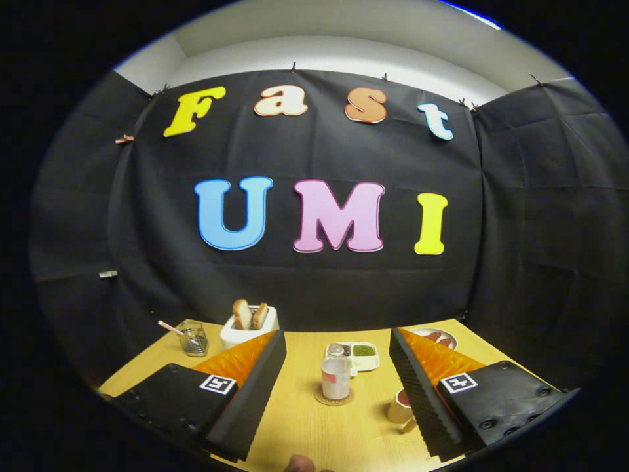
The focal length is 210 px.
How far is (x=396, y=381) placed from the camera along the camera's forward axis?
390 mm

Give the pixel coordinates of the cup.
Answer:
[401, 406]

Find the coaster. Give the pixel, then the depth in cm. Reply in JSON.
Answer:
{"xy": [334, 397], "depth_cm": 33.4}

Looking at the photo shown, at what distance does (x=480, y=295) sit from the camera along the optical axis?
837mm

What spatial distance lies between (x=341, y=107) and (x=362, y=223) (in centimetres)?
64.3

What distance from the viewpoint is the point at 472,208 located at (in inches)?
34.43

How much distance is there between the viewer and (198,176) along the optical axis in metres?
0.77

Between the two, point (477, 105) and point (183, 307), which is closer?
point (183, 307)

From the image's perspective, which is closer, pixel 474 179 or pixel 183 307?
pixel 183 307

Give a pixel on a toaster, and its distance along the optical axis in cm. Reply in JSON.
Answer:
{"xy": [249, 324], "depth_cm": 49.9}

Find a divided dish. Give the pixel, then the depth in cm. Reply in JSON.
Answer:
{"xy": [361, 354], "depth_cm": 52.6}

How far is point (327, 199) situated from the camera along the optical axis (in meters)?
0.81

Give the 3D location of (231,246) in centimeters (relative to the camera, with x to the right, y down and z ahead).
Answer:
(-31.6, 4.1, 77.4)

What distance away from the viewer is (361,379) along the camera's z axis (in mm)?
420

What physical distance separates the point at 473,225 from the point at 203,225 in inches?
48.86

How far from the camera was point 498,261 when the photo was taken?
0.78 m

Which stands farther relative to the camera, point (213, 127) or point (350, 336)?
point (213, 127)

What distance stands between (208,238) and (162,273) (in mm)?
289

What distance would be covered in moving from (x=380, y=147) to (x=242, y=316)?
0.90 metres

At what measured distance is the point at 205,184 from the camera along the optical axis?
30.18 inches

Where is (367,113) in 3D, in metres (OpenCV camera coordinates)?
(0.230, -0.678, 0.845)
